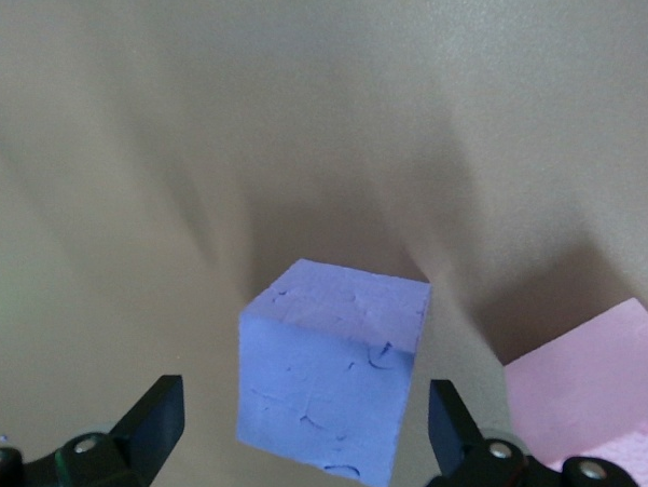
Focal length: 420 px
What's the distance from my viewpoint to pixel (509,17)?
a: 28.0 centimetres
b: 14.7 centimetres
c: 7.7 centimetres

b

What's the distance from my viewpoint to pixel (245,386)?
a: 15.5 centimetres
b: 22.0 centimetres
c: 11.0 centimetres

a

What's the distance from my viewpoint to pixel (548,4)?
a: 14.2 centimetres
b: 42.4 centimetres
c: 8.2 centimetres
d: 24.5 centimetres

a

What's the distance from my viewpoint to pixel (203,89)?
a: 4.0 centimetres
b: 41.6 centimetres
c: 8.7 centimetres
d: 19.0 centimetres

d

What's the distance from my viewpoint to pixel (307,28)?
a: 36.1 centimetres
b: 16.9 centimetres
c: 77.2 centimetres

b

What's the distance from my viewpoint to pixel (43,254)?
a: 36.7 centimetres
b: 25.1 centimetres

b

